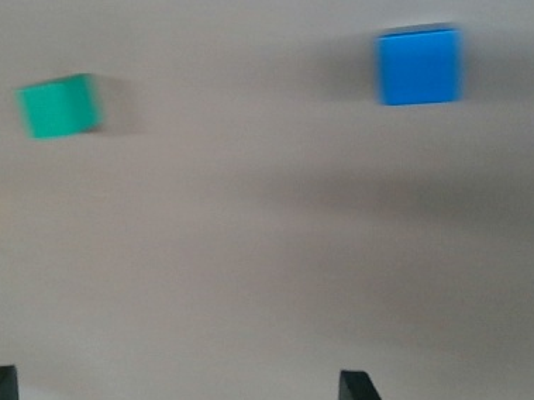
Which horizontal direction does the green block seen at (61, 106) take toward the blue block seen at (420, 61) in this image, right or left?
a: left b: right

b

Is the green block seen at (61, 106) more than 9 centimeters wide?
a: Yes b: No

b

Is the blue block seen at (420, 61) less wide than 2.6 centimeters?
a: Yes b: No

b

